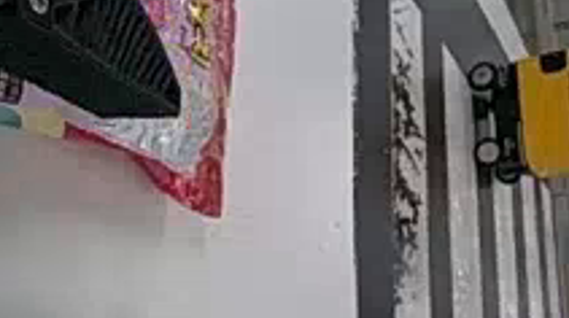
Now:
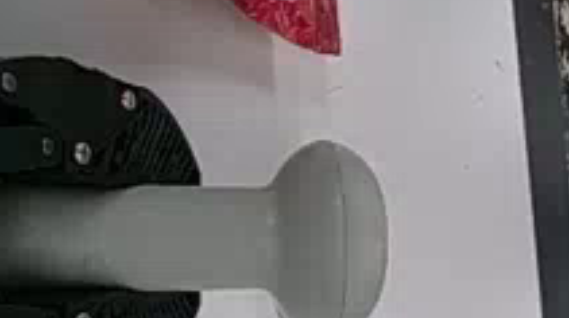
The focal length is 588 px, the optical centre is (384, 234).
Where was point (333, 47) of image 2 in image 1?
[215, 210]
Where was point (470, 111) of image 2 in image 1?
[313, 261]
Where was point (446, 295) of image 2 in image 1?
out of view
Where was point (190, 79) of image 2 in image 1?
[99, 228]
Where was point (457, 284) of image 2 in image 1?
out of view
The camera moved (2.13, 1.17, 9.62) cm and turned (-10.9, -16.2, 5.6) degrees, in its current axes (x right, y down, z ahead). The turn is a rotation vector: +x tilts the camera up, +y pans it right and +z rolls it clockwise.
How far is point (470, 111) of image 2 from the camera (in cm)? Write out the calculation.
Same point in image 1: (313, 261)
Lens distortion: small
Corrected for the turn = (313, 261) rotated by (10.9, 16.2, -5.6) degrees = (478, 146)
Parallax in y = 146 - 111 = 35 px
Pixels from centre = 146 - 234 = -88 px
Depth = (focal length · move down - pixels from centre · move ahead) / parallax = (588 · 1.17 - (-88) · 9.62) / 35 = (687.96 - (-846.56)) / 35 = 1534.52 / 35 = 43.8 cm
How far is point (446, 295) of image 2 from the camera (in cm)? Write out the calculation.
Same point in image 1: out of view, so can't triangulate
Estimated depth ≈ 39.3 cm
